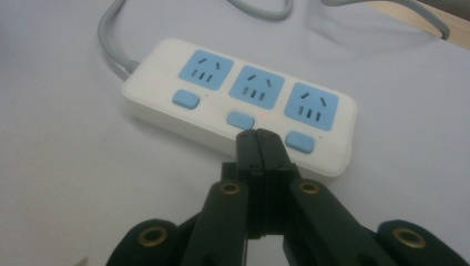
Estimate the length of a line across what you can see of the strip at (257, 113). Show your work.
True size ≈ 16.5 cm
Opposite edges: (132, 73), (350, 144)
Size in the image = √((350 − 132)² + (144 − 73)²) = 229 px
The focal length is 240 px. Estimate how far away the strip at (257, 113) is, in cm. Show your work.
Depth = focal length × true size / size in the image = 240 × 16.5 / 229 = 17.3 cm
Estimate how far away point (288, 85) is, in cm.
18.3
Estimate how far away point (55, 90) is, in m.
0.208
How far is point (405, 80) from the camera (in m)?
0.232
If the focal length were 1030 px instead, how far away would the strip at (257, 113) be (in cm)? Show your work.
Depth = focal length × true size / size in the image = 1030 × 16.5 / 229 = 74.2 cm
